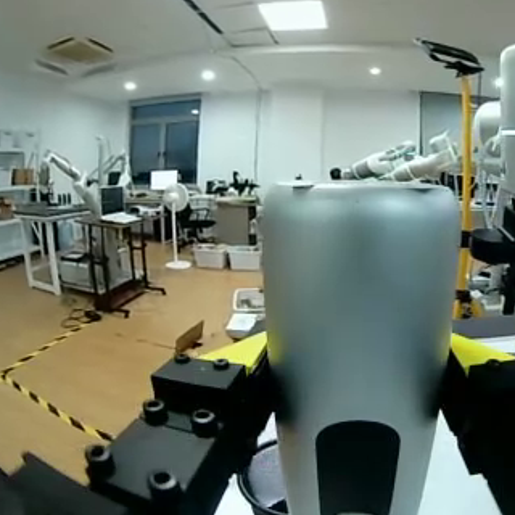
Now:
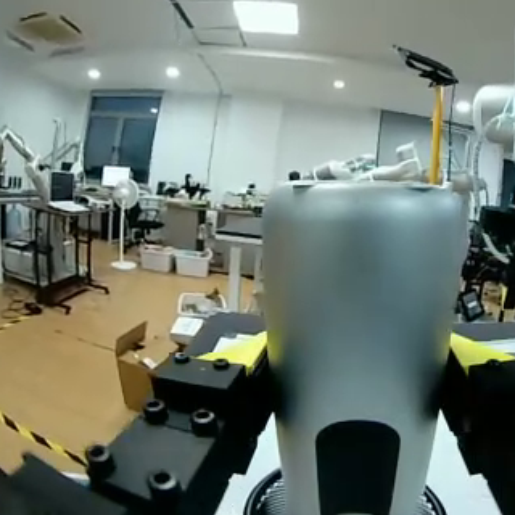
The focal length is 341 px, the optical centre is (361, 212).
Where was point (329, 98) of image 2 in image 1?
[367, 85]
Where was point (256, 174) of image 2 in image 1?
[303, 166]
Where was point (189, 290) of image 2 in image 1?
[243, 285]
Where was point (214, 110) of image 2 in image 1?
[255, 106]
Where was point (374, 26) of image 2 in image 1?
[401, 13]
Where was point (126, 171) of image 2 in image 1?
[173, 174]
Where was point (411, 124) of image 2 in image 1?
[452, 104]
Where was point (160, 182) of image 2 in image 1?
[208, 181]
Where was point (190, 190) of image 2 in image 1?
[239, 187]
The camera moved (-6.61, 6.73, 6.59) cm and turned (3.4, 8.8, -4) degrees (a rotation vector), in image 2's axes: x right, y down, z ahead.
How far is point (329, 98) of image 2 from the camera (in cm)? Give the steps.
In image 1: (367, 85)
Lens distortion: too large to triangulate
Estimated depth: about 499.1 cm
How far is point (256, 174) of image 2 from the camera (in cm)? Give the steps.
In image 1: (303, 166)
Lens distortion: small
Without the rotation = (303, 166) rotated by (-3.4, -8.8, 4) degrees = (251, 179)
Disparity in x = 251 - 256 = -5 px, too small to triangulate
Estimated depth: about 480.4 cm
